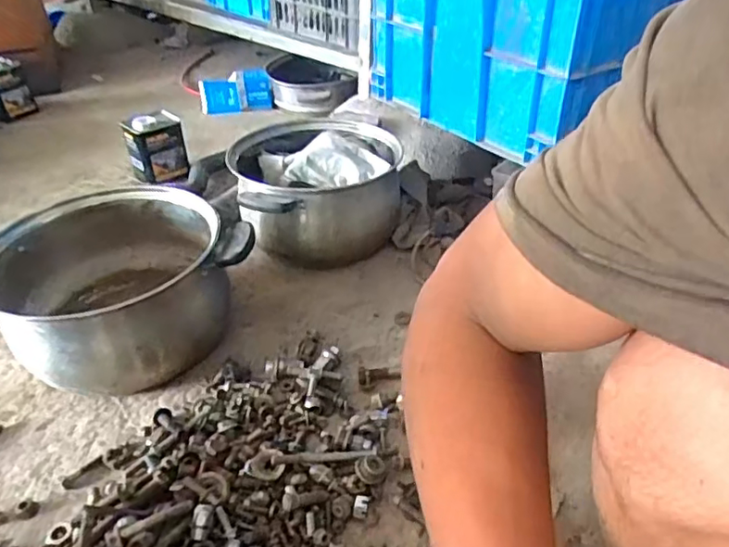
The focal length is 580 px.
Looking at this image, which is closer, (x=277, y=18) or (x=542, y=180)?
(x=542, y=180)

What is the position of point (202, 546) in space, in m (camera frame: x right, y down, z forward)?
(-0.151, 0.259, 0.567)

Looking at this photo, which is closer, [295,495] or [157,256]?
[295,495]

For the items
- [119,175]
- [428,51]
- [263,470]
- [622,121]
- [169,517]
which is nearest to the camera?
[622,121]

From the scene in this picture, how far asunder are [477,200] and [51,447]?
0.800 m

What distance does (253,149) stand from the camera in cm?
108.9

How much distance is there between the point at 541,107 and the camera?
75.2 cm

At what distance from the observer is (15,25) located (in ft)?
5.103

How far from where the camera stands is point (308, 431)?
2.257 feet

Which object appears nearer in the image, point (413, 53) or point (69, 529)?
point (69, 529)

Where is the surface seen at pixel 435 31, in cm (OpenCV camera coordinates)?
(11.1, -36.8, 87.7)

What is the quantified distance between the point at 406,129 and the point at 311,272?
1.555 feet

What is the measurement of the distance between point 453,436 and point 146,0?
6.617 feet

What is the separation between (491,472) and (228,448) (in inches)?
18.71

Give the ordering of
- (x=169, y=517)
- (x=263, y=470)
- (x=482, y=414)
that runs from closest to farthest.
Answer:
(x=482, y=414) → (x=169, y=517) → (x=263, y=470)

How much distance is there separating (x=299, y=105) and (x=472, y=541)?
140.2cm

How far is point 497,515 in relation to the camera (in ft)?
0.806

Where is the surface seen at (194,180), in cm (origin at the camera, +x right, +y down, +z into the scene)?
(-33.6, -18.8, 122.2)

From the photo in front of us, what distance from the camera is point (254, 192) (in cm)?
89.4

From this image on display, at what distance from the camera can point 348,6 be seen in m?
1.355

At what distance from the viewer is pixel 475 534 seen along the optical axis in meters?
0.243

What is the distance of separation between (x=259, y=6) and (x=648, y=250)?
1644 mm

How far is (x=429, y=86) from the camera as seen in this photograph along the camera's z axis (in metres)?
0.942
